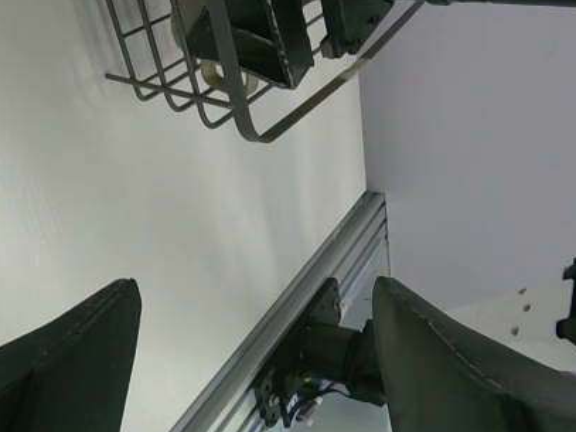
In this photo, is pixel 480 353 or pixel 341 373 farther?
pixel 341 373

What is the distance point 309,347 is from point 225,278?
0.172 m

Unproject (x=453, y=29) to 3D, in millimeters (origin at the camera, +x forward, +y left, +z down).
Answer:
(705, -206, -233)

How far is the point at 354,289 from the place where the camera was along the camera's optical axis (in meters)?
0.788

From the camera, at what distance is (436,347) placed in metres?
0.097

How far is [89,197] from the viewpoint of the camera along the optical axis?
0.340m

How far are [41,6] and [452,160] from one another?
2.014 feet

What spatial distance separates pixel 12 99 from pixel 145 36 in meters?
0.114

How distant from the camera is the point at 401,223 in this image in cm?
87.2

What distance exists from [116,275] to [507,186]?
58.0cm

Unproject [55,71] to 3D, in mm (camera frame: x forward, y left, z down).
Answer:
(306, 132, -82)

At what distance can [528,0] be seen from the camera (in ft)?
0.701

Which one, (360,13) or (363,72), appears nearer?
(360,13)

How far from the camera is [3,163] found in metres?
0.282

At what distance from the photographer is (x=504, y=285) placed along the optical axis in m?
0.841

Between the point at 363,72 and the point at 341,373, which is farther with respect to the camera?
the point at 363,72

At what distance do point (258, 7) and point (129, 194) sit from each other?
172 mm

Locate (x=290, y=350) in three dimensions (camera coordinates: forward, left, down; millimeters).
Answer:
(606, -2, 147)

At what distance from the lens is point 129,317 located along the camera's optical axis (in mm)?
136

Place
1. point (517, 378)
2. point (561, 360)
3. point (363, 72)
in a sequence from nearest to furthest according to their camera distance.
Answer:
point (517, 378), point (561, 360), point (363, 72)

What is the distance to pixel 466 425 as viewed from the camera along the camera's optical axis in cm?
8.4

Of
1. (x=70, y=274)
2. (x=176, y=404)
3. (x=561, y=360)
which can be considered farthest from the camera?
(x=176, y=404)

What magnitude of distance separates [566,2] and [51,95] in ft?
0.836
